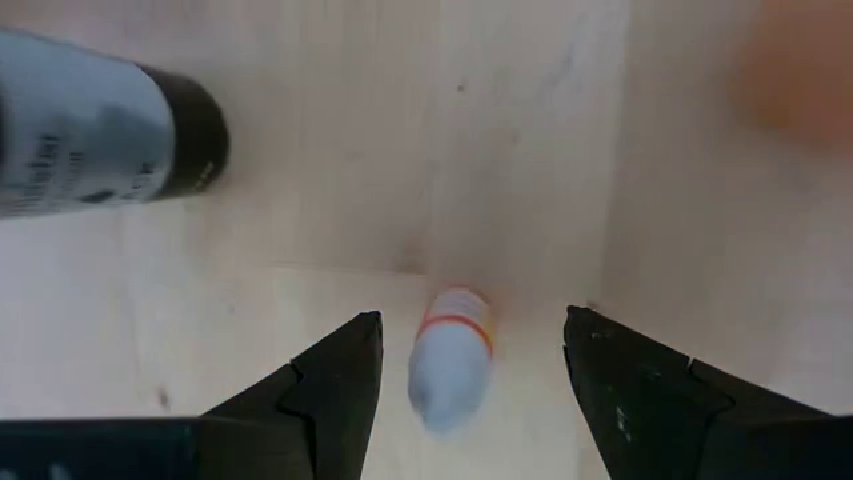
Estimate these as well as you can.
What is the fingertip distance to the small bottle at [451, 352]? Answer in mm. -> 23 mm
